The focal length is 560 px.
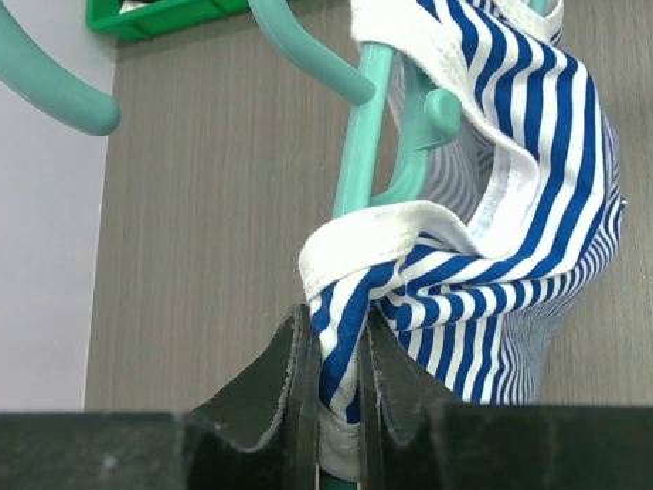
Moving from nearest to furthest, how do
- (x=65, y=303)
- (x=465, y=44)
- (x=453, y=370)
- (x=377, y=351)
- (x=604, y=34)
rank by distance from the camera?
(x=377, y=351) < (x=465, y=44) < (x=453, y=370) < (x=604, y=34) < (x=65, y=303)

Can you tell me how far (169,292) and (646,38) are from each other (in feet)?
1.898

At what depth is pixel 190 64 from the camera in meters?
0.731

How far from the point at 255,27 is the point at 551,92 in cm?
58.9

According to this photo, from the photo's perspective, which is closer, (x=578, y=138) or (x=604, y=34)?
(x=578, y=138)

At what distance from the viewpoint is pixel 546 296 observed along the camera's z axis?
0.592 ft

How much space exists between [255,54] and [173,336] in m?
0.357

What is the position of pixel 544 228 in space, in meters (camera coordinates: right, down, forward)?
(0.072, -0.005, 0.180)

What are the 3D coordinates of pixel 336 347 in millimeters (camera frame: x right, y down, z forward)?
(2, 22, 120)

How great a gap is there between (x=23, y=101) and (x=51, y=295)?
0.231 m

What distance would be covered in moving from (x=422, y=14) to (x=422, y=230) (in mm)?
53

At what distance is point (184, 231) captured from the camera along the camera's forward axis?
0.692m

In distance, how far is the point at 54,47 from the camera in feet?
2.316

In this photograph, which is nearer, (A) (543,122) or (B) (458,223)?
(B) (458,223)

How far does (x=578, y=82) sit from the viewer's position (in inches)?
7.02

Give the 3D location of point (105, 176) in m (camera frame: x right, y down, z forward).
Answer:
(-0.299, -0.093, 0.765)

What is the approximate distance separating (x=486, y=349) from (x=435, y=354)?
28mm

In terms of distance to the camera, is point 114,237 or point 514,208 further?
point 114,237

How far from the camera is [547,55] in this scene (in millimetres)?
166

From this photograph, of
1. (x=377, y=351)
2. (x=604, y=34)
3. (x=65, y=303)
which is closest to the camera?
(x=377, y=351)

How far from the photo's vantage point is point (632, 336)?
466 millimetres

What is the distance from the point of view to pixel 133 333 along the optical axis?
0.701 meters

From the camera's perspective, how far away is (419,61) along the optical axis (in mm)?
133
